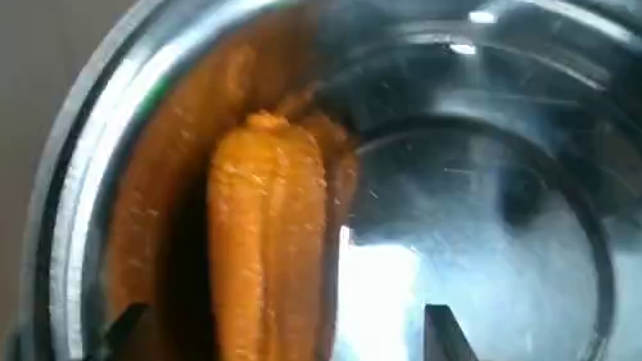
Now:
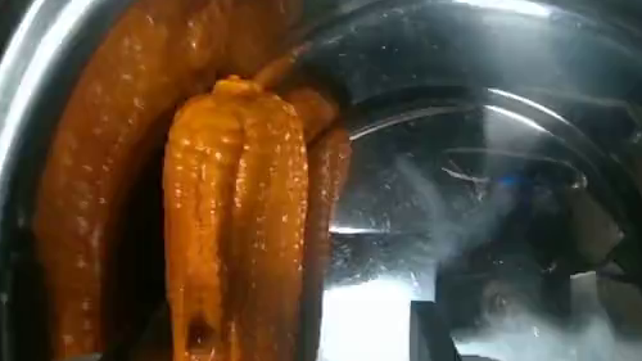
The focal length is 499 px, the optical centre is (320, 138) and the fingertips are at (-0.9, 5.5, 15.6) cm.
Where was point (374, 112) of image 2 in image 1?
[376, 135]
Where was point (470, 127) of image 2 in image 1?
[452, 145]
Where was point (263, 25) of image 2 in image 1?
[284, 69]
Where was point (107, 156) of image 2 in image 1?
[161, 178]
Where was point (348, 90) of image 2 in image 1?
[355, 118]
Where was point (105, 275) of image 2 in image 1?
[157, 273]
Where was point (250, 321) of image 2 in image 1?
[284, 310]
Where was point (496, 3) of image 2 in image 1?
[468, 47]
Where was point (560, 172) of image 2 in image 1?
[523, 178]
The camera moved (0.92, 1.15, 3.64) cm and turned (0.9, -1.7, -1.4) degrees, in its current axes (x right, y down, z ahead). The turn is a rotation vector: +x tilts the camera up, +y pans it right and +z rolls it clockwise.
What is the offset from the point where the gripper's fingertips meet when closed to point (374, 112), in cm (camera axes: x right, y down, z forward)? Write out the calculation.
Same point in image 1: (376, 135)
Lens distortion: small
Corrected for the turn = (376, 135) rotated by (-0.9, 1.7, 1.4) degrees = (391, 144)
Shift in y = 144 - 112 = 32 px
Pixels from centre = 144 - 138 = 6 px
Depth = (focal length × move down - pixels from centre × move ahead) / shift = (499 × 1.15 - 6 × 3.64) / 32 = (573.85 - 21.84) / 32 = 552.01 / 32 = 17.3 cm
Right of the camera = (x - centre x) × depth / focal length = (374 - 320) × 17.3 / 499 = 1.9 cm
Down from the camera = (y - centre y) × depth / focal length = (112 - 138) × 17.3 / 499 = -0.9 cm
Offset = (right, down, depth) - fingertips = (1.9, -0.9, 17.3) - (-0.9, 5.5, 15.6) = (2.8, -6.4, 1.7) cm
Would closing now pinch that exact spot? no
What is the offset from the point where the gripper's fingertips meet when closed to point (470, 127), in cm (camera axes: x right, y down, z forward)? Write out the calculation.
Same point in image 1: (452, 145)
Lens distortion: small
Corrected for the turn = (452, 145) rotated by (-0.9, 1.7, 1.4) degrees = (468, 156)
Shift in y = 156 - 127 = 29 px
Pixels from centre = 156 - 138 = 18 px
Depth = (focal length × move down - pixels from centre × move ahead) / shift = (499 × 1.15 - 18 × 3.64) / 29 = (573.85 - 65.52) / 29 = 508.33 / 29 = 17.5 cm
Right of the camera = (x - centre x) × depth / focal length = (470 - 320) × 17.5 / 499 = 5.3 cm
Down from the camera = (y - centre y) × depth / focal length = (127 - 138) × 17.5 / 499 = -0.4 cm
Offset = (right, down, depth) - fingertips = (5.3, -0.4, 17.5) - (-0.9, 5.5, 15.6) = (6.2, -5.9, 1.9) cm
Would closing now pinch that exact spot? no
